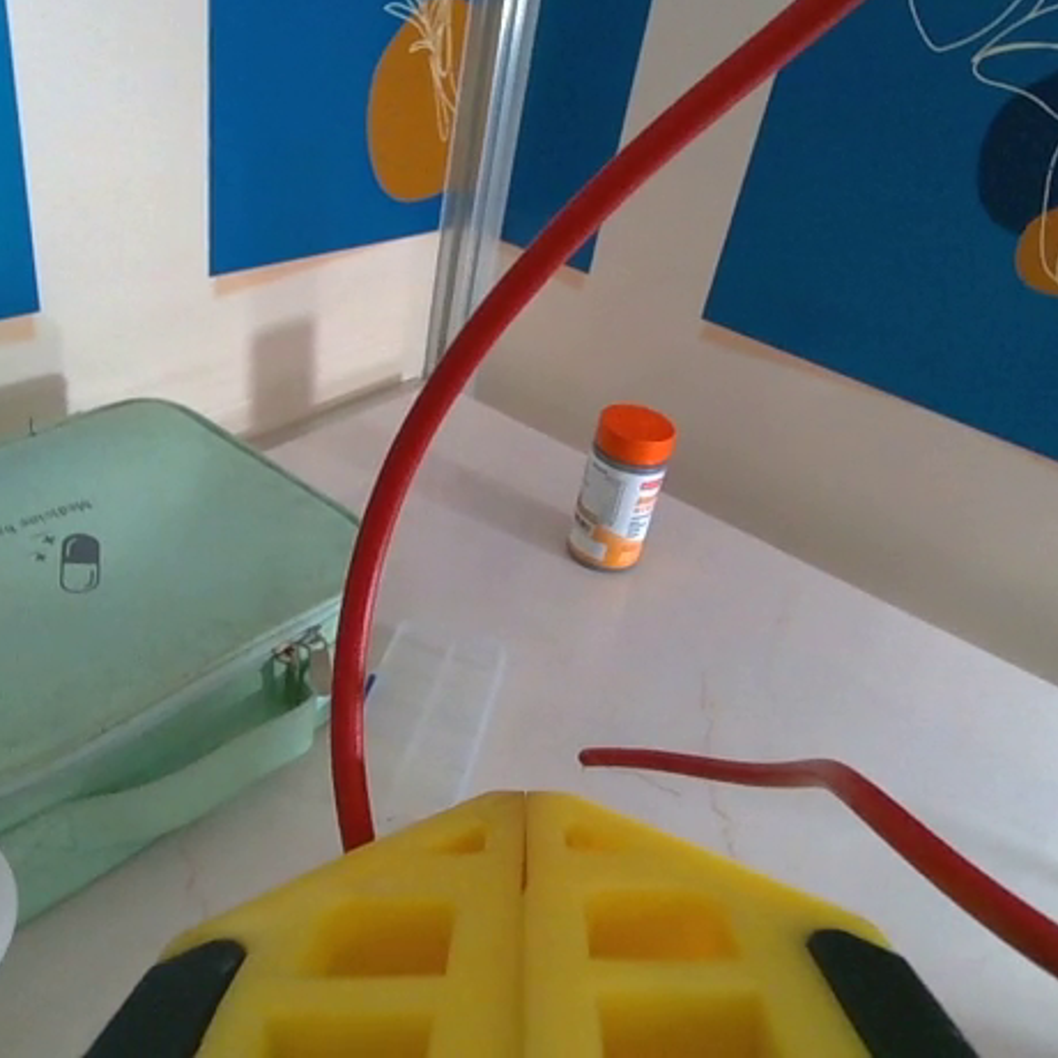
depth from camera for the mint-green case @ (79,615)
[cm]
roughly 39 cm
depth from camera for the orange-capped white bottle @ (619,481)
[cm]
roughly 60 cm
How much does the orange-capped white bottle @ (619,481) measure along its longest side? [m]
roughly 0.11 m
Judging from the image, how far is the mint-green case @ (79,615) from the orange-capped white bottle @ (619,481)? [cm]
roughly 34 cm
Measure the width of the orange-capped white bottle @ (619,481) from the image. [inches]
roughly 2 in
